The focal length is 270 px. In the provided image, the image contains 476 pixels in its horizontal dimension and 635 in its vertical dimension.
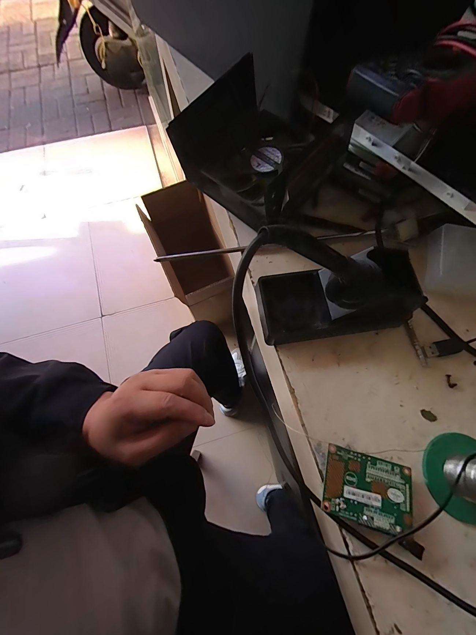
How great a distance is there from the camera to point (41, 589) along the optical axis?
0.203m

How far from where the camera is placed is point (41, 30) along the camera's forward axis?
144.8cm

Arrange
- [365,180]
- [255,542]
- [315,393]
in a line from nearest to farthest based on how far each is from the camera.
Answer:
1. [315,393]
2. [365,180]
3. [255,542]

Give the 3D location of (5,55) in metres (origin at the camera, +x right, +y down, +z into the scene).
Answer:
(-1.238, -1.396, 1.431)

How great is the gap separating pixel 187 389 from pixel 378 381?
189 millimetres

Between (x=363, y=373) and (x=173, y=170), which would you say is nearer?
(x=363, y=373)

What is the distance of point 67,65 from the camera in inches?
56.50

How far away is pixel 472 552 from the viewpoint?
22.5 centimetres

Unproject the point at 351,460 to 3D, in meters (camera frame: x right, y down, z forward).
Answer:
(0.101, 0.127, 0.239)

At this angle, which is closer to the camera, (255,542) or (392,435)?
(392,435)

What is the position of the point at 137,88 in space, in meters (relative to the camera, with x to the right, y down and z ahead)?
(-0.570, -1.302, 1.526)

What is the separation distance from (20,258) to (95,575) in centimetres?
130.4

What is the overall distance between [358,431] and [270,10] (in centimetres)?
42.6

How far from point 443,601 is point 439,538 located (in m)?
0.041

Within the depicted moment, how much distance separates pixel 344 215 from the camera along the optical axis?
34.2cm

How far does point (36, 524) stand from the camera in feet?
0.710

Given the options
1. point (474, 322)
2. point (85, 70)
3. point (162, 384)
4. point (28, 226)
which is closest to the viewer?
point (162, 384)

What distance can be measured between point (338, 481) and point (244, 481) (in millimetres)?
802

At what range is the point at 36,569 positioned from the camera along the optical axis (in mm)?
205

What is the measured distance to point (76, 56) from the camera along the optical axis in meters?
1.482

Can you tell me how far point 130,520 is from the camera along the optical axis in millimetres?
311

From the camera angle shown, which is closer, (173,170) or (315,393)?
(315,393)

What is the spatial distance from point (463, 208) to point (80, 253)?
1374 mm
